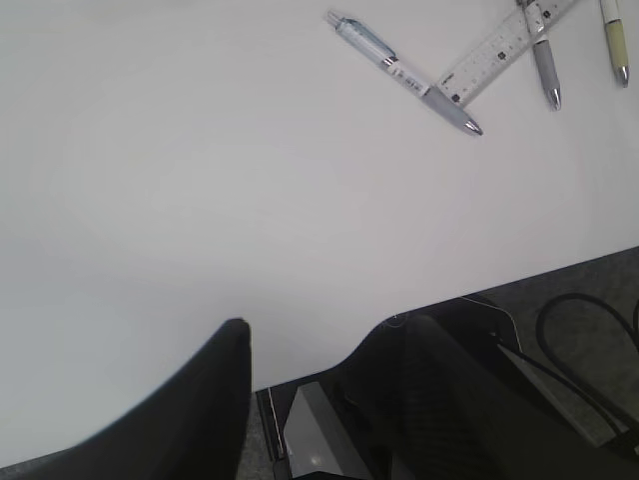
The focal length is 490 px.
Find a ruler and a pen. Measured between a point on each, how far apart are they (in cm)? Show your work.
Ruler: pixel (511, 39), depth ≈ 39.3 cm
Pen: pixel (349, 29), depth ≈ 36.9 cm
Offset across the image ≈ 12.9 cm
Depth offset = 39.3 − 36.9 = 2.4 cm
Distance = √(offset across the image² + depth offset²) = √(12.9² + 2.4²) = 13.1 cm
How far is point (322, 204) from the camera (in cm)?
36.6
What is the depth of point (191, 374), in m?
0.090
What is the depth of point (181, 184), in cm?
34.9
